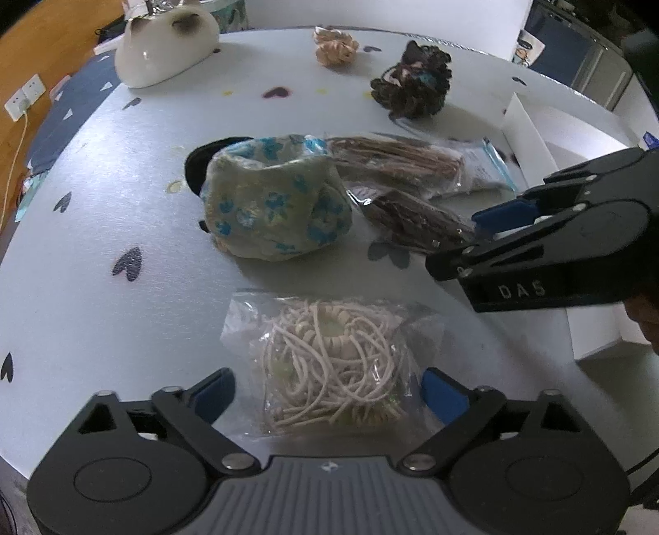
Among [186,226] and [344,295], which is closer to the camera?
[344,295]

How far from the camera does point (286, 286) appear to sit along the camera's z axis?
19.0 cm

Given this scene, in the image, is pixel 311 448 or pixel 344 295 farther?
pixel 344 295

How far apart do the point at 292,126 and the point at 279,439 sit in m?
0.259

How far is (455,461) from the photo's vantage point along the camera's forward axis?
6.1 centimetres

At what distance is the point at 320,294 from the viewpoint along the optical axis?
188mm

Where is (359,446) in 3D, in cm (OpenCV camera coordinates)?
(1.7, 7.8, 15.0)

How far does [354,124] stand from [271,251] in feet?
0.574

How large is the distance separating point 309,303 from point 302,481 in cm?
9.3

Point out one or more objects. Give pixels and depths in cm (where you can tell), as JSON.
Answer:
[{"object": "dark crocheted scrunchie", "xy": [412, 84], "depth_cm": 22.7}, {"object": "worktop", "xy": [103, 198], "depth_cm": 22.5}, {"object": "white cat-shaped ornament", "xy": [165, 41]}, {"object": "peach satin scrunchie", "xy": [336, 47], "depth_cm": 28.0}, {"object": "blue-flowered fabric pouch", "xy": [276, 206], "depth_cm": 15.1}, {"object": "white open box", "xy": [536, 136], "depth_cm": 20.2}]

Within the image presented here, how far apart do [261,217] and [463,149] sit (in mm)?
204

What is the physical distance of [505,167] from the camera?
0.736ft

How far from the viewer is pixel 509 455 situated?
0.056 m

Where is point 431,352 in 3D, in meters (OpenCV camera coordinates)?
(0.058, 0.030, 0.166)

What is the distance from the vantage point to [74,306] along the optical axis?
0.600 feet

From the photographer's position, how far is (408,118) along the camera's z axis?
26.4cm

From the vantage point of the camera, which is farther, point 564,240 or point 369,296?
point 369,296

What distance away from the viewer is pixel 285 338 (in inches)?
5.19
